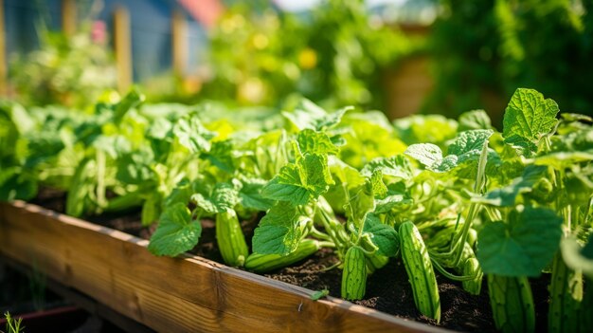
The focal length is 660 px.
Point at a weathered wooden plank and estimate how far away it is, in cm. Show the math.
Position in the image: (122, 48)
Opposite edges: (120, 6), (124, 92)
Span in pixels = √((124 - 120)² + (92 - 6)²) = 86 px
True span ≈ 44.9 cm
Depth = focal length × true span / span in pixels = 660 × 44.9 / 86 = 344.6 cm
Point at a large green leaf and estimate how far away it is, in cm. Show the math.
Position in the image: (520, 243)
Opposite edges: (479, 262), (562, 221)
Span in pixels = √((562 - 479)² + (262 - 221)²) = 93 px
True span ≈ 9.4 cm
Depth = focal length × true span / span in pixels = 660 × 9.4 / 93 = 66.7 cm
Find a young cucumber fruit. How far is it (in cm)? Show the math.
Position in the image: (420, 271)
Opposite edges: (405, 222), (437, 322)
Span in pixels = √((437 - 405)² + (322 - 222)²) = 105 px
True span ≈ 12.3 cm
Depth = focal length × true span / span in pixels = 660 × 12.3 / 105 = 77.3 cm
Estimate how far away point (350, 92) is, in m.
3.022
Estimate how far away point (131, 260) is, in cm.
100.3
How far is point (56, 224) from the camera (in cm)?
117.7
